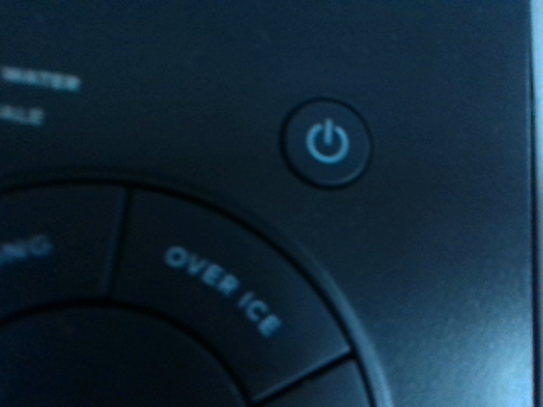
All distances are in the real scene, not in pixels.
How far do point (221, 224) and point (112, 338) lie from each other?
17mm

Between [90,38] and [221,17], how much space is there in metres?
0.02

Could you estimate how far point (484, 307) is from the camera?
0.07 m

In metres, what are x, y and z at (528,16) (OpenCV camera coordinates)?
(0.038, -0.029, 0.080)

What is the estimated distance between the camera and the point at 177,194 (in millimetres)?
62

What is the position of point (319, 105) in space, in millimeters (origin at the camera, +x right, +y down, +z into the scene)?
(5, -13, 69)

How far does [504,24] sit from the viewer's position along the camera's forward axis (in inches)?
3.09

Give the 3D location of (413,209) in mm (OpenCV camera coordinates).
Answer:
(18, 1, 69)

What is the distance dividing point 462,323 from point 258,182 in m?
0.03

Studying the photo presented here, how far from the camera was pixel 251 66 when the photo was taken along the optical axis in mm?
68

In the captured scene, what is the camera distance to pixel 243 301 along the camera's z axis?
60mm

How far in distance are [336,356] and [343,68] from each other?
38 mm

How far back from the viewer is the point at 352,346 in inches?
2.45

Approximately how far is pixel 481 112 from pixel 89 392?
62mm

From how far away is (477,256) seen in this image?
69mm

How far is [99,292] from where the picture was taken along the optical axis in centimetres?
5.7

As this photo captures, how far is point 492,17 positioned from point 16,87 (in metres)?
0.07

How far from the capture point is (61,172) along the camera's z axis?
0.06 metres
